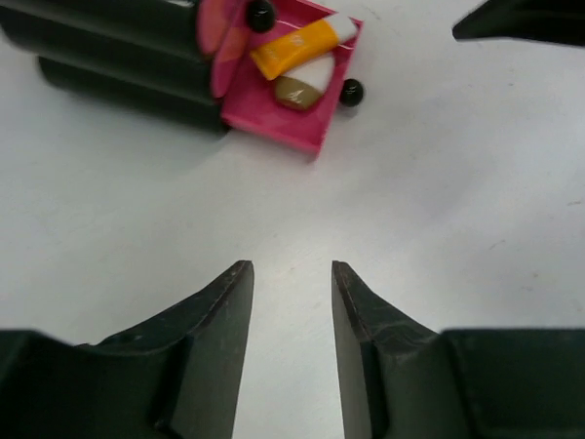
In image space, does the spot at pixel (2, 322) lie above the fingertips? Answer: no
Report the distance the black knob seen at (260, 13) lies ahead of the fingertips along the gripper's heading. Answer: 28.8 cm
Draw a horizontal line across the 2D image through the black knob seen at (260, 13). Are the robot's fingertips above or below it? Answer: below
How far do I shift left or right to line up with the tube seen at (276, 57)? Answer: left: 2.6 cm
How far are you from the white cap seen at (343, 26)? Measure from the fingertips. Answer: 35.1 cm
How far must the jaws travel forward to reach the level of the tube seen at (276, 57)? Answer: 30.1 cm
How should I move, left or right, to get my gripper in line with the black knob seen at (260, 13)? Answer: left
